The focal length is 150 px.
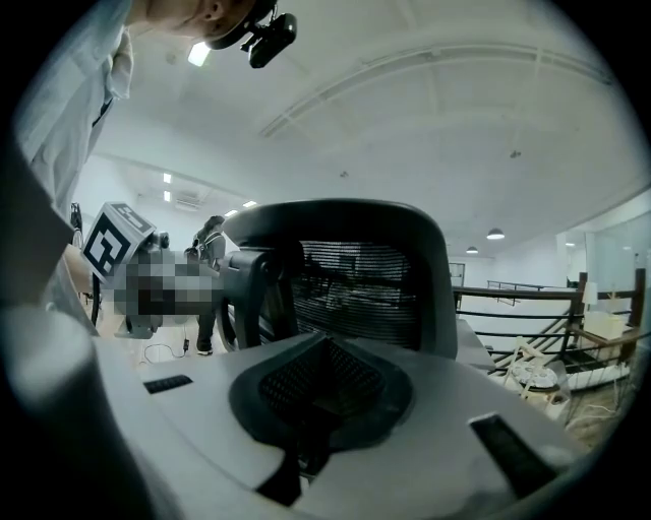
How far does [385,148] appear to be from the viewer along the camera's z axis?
2.32 meters

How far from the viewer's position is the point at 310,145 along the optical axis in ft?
7.74

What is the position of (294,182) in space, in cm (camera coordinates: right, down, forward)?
(-69.0, -162.4, 305.6)

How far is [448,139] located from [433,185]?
3.762ft

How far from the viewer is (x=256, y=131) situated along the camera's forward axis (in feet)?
6.42

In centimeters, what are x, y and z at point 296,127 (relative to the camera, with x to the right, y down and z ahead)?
(-49.1, -212.7, 202.8)

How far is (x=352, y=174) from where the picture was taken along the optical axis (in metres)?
2.93

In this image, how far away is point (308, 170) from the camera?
282.6cm

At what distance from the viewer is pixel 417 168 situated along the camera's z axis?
99.84 inches

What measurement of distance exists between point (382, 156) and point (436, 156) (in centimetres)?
103.2

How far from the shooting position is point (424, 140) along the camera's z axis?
1969mm

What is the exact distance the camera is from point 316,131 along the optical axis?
2117mm

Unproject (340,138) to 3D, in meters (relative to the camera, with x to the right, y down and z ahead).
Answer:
(0.231, -2.043, 2.230)

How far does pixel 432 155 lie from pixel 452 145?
0.41 metres

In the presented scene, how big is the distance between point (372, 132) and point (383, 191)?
4.807 feet

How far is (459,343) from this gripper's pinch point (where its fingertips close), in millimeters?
985

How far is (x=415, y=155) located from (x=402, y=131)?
57.6 centimetres

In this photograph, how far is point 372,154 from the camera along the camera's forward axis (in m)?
2.48

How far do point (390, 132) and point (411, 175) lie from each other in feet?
3.55
